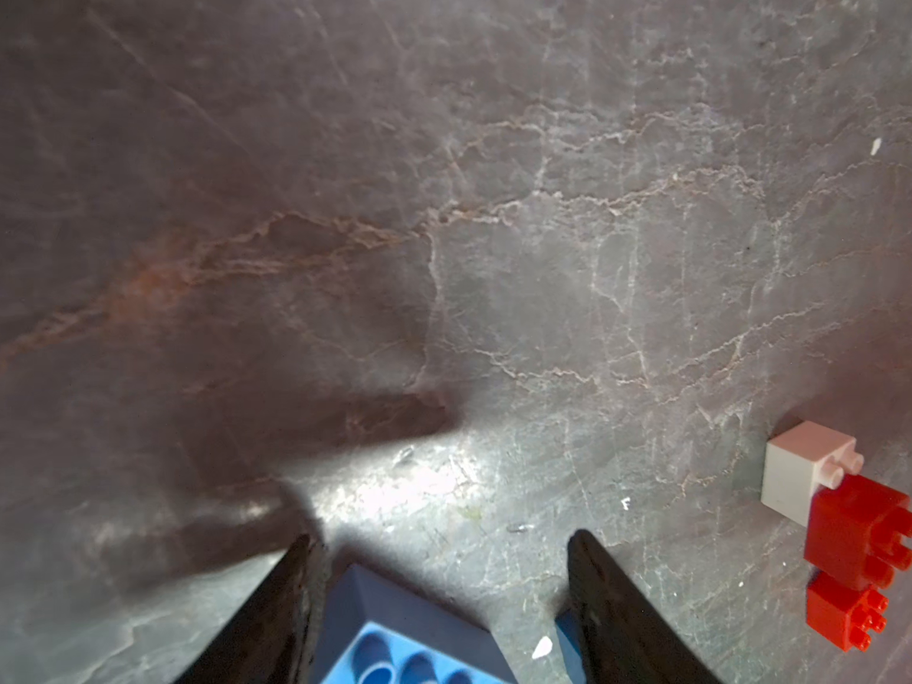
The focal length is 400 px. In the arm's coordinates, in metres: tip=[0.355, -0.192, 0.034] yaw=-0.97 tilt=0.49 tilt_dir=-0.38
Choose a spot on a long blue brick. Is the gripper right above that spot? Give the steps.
Long blue brick: pixel (404, 638)
Going straight down, the gripper lands at: (415, 502)
Error right in the image ≈ -0.009 m
Error up in the image ≈ -0.023 m
Image right, in the arm's axes = (cos(yaw), sin(yaw)) = (cos(-0.97), sin(-0.97)) = (0.565, -0.825)
Image up, in the arm's axes = (-sin(yaw), cos(yaw)) = (0.825, 0.565)
Move = error right · image right + error up · image up = -0.009 · (0.565, -0.825) + (-0.023) · (0.825, 0.565) = (-0.024, -0.006) m
Target = tip + move = (0.355, -0.192) + (-0.024, -0.006) = (0.331, -0.198) m
Distance to move = √((-0.024)² + (-0.006)²) = 0.025 m
Lined up (within 0.02 m)? 0.025 ≥ 0.02, so no
